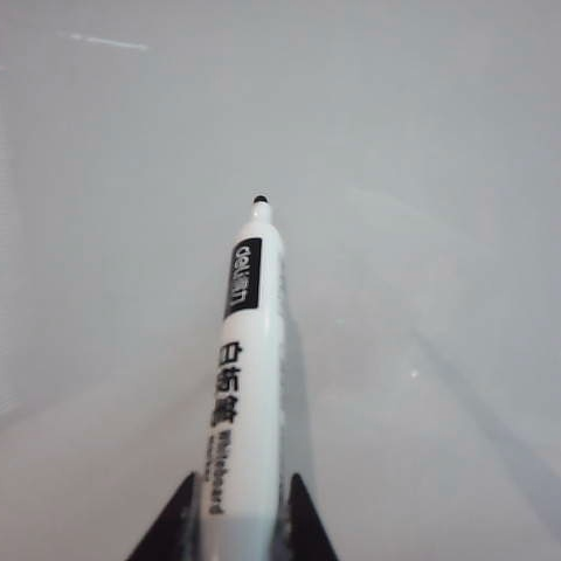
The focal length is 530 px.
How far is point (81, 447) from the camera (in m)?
0.298
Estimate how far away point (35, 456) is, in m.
0.323
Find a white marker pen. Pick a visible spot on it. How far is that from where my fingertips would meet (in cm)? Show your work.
Where the fingertips would meet: pixel (245, 485), depth ≈ 9.6 cm
White marker pen: pixel (241, 361), depth ≈ 11.1 cm
Ahead = object depth - fingertip depth = 11.1 - 9.6 = 1.5 cm
Right of the fingertips ≈ -0.2 cm
Down from the fingertips ≈ -2.0 cm
Straight-line distance = √(ahead² + right² + down²) = √(1.5² + (-0.2)² + (-2.0)²) = 2.5 cm
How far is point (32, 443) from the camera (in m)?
0.322
